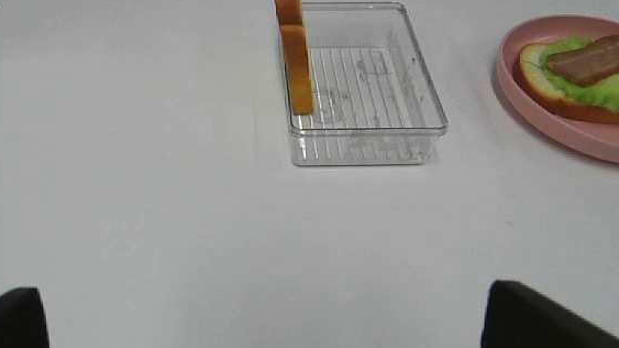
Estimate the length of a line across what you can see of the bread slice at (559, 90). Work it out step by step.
Actual size ≈ 9.8 cm
Endpoints: (520, 53), (591, 121)
Size in pixels = √((591 − 520)² + (121 − 53)²) = 98 px
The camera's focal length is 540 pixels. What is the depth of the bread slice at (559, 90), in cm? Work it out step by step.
Depth = focal length × actual size / size in pixels = 540 × 9.8 / 98 = 54.0 cm
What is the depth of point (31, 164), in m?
0.47
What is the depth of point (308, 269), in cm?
41.4
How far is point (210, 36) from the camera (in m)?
0.60
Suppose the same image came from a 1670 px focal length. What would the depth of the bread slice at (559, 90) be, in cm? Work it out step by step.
Depth = focal length × actual size / size in pixels = 1670 × 9.8 / 98 = 167.0 cm
